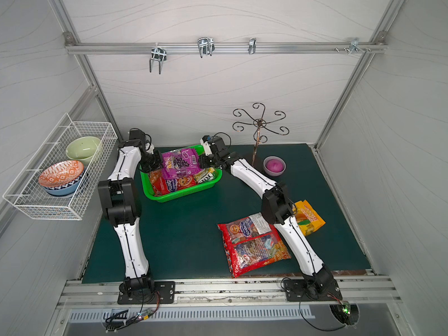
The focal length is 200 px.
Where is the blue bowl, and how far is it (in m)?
(65, 190), 0.577 m
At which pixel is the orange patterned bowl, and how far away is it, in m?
(59, 172), 0.648 m
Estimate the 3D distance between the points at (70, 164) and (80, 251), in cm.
43.2
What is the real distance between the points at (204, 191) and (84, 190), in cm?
53.8
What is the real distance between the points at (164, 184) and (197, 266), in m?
0.400
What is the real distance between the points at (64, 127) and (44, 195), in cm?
25.5
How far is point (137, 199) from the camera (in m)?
0.610
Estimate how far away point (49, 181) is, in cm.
62.0
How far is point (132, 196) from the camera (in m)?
0.576
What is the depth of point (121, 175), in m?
0.596
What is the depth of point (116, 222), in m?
0.586
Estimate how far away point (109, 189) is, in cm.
59.7
